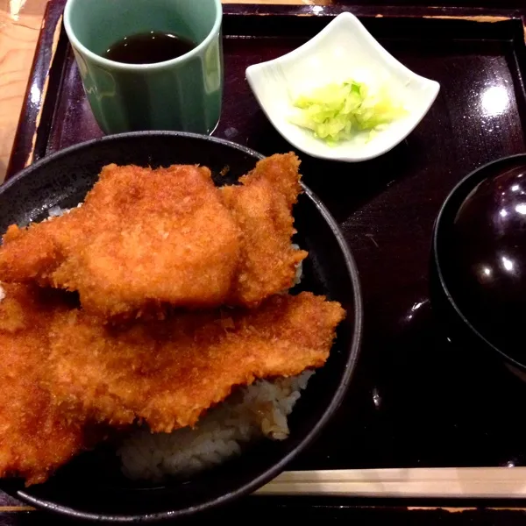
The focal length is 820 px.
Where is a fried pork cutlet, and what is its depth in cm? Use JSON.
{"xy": [184, 358], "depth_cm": 33.4}
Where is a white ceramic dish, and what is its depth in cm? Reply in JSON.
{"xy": [339, 65], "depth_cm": 47.9}
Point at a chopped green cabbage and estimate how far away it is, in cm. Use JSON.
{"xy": [345, 110], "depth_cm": 44.9}
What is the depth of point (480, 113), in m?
0.46
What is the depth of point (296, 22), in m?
0.48
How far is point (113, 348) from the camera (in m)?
0.33
